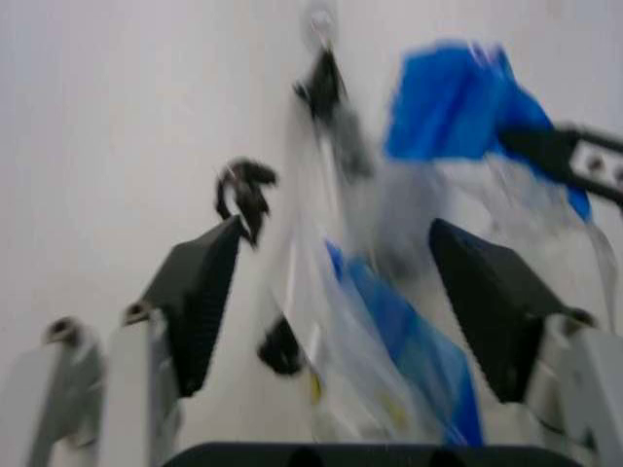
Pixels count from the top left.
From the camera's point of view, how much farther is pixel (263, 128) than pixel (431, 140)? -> 5.0 inches
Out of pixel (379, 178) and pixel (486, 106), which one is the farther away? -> pixel (379, 178)
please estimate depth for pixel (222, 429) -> 13.6 inches
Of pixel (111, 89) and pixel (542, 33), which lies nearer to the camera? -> pixel (111, 89)
